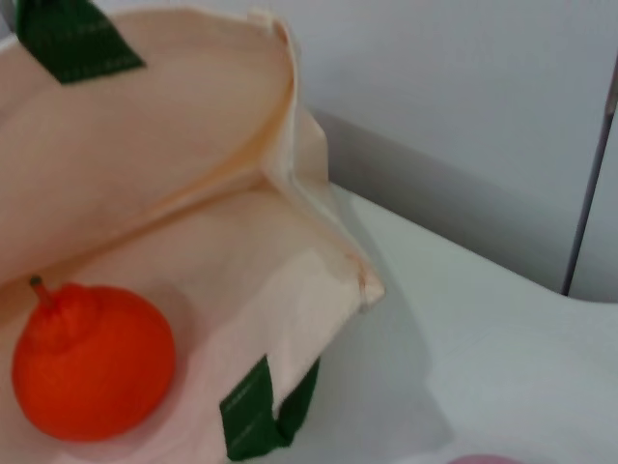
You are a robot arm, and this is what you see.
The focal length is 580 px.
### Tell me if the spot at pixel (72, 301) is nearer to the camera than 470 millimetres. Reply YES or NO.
YES

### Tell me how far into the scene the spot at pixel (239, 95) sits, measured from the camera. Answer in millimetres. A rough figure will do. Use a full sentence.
As far as I can tell, the spot at pixel (239, 95) is 306 millimetres from the camera.

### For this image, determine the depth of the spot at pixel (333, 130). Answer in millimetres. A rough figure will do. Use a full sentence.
Looking through the camera, the spot at pixel (333, 130) is about 461 millimetres away.

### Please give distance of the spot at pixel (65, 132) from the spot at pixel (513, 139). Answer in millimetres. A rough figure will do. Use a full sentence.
The Euclidean distance from the spot at pixel (65, 132) to the spot at pixel (513, 139) measures 244 millimetres.

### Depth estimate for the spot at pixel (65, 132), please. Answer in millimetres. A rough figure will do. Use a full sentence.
From the lens, the spot at pixel (65, 132) is about 285 millimetres away.

